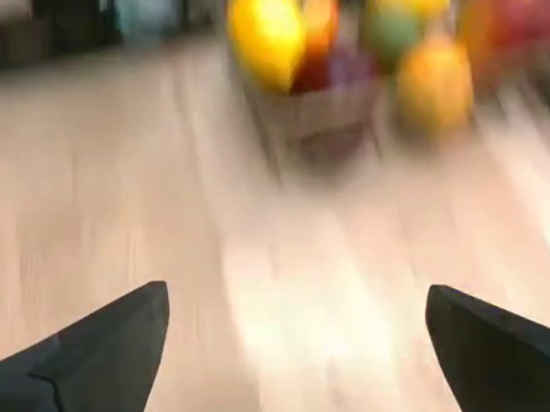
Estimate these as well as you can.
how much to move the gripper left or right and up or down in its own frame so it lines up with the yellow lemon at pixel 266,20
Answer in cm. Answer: left: 1.0; up: 9.4
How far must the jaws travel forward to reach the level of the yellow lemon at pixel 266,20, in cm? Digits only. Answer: 23.5
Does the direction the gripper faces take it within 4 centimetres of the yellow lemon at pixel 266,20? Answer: no
